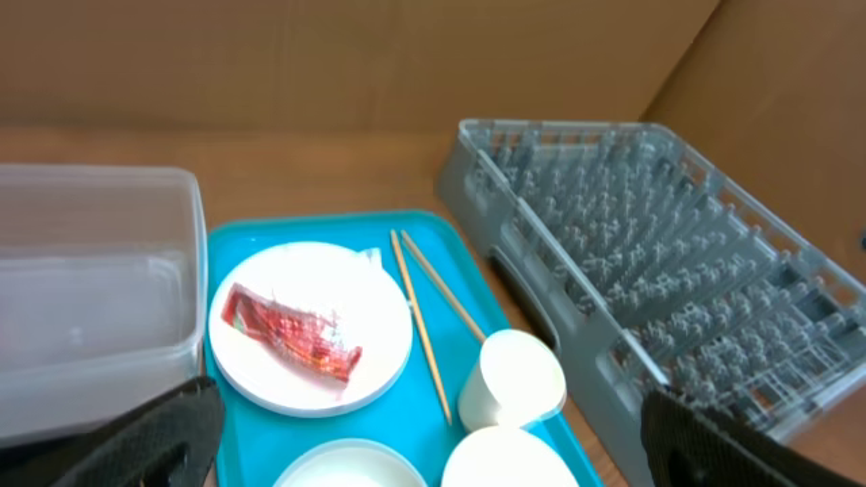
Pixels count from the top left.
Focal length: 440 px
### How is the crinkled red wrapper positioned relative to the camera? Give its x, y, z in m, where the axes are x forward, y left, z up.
(0.403, 0.121, -0.084)

